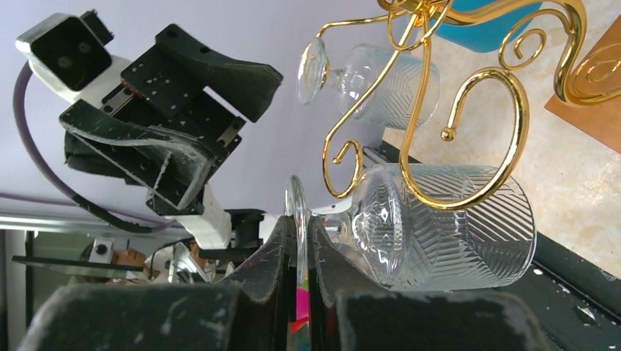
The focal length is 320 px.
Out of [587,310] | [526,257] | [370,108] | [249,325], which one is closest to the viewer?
[249,325]

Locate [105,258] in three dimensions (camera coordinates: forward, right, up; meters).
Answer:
(0.688, -0.450, -0.178)

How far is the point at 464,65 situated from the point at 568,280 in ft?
1.222

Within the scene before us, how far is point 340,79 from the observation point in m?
0.276

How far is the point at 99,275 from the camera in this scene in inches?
24.74

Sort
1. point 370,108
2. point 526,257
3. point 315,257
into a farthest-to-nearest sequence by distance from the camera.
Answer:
point 370,108
point 526,257
point 315,257

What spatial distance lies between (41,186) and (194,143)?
0.689 metres

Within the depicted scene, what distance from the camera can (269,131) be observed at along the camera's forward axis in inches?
29.28

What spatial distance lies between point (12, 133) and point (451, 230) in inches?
31.27

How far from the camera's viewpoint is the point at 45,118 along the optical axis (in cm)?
60.6

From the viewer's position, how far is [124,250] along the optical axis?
2.381ft

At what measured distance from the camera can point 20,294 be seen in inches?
125.63

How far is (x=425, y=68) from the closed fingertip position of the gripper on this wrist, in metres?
0.109

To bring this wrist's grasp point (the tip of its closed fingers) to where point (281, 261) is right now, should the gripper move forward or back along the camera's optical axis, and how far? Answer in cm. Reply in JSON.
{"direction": "back", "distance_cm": 5.9}

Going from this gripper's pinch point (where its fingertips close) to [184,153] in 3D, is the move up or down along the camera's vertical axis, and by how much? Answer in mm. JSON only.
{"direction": "up", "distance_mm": 35}

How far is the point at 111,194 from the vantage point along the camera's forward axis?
0.698 meters

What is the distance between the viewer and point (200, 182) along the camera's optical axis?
8.15 inches

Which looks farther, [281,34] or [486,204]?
[281,34]

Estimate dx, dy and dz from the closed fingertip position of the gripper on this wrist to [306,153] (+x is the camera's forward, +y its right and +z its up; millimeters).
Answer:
(645, -7, 82)

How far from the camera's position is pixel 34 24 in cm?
54.9

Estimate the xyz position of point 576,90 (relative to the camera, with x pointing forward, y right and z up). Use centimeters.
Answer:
(25.6, 21.8, 7.2)

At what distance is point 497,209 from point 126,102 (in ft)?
0.809

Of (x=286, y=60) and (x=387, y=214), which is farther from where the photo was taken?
(x=286, y=60)

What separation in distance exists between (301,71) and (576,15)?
198mm

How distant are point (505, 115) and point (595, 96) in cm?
21.5

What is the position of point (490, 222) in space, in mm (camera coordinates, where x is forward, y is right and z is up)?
(138, 79, -20)

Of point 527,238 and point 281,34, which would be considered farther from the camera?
point 281,34
